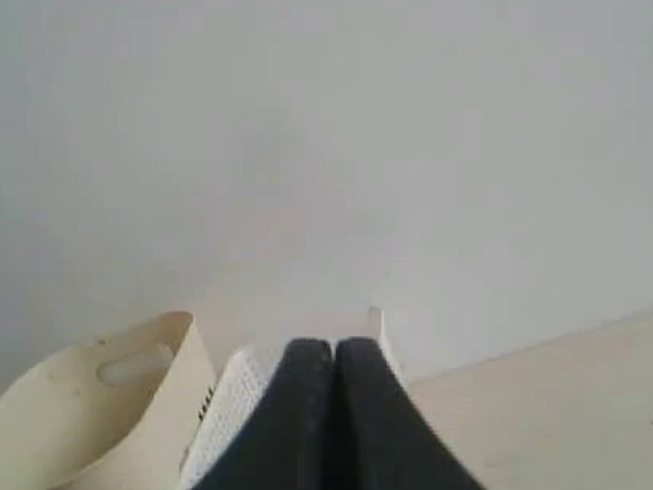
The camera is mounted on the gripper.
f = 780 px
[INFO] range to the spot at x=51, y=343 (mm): 742
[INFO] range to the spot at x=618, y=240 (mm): 657
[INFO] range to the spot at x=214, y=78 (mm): 632
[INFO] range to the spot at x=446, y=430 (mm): 639
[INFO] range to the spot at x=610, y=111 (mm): 616
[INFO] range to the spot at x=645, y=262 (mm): 663
